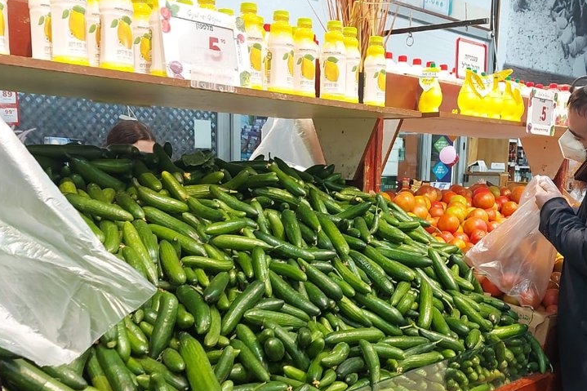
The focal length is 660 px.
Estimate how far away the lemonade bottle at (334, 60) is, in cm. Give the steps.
Edges: (332, 20), (332, 99)
True size ≈ 25.0 cm
Size in the image = 99 − 20 = 79 px
Distance from the camera = focal length × true size ÷ size in the image = 660 × 25.0 ÷ 79 = 208.9 cm
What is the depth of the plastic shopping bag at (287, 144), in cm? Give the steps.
Edges: (249, 157), (324, 157)
True size ≈ 39.0 cm
Size in the image = 324 − 249 = 75 px
Distance from the camera = focal length × true size ÷ size in the image = 660 × 39.0 ÷ 75 = 343.2 cm
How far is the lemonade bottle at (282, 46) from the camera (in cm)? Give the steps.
Edges: (280, 10), (281, 92)
True size ≈ 24.2 cm
Size in the image = √((281 − 280)² + (92 − 10)²) = 82 px
Distance from the camera = focal length × true size ÷ size in the image = 660 × 24.2 ÷ 82 = 194.8 cm
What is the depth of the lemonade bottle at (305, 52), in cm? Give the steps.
Edges: (305, 17), (306, 96)
True size ≈ 23.9 cm
Size in the image = √((306 − 305)² + (96 − 17)²) = 79 px
Distance from the camera = focal length × true size ÷ size in the image = 660 × 23.9 ÷ 79 = 199.7 cm
